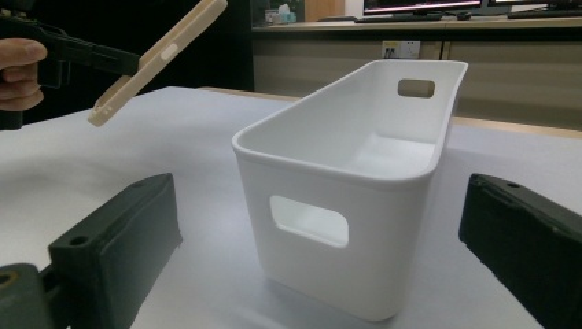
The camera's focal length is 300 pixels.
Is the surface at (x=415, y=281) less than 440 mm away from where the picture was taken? yes
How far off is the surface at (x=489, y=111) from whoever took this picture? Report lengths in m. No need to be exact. Estimated at 1.34 m.
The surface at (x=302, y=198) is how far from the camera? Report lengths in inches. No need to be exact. It's about 5 in away.
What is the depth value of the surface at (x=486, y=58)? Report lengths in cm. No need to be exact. That's 126 cm.
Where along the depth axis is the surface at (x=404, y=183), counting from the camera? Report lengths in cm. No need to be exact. The depth is 11 cm.
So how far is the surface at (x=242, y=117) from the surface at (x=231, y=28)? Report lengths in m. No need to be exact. It comes to 1.13 m.
